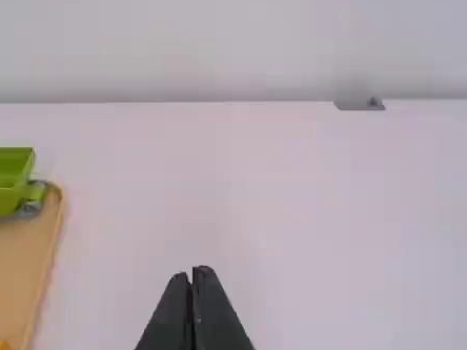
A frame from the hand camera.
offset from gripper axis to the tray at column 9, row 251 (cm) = left 15, then down 16
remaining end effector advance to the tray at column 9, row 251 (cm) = 19
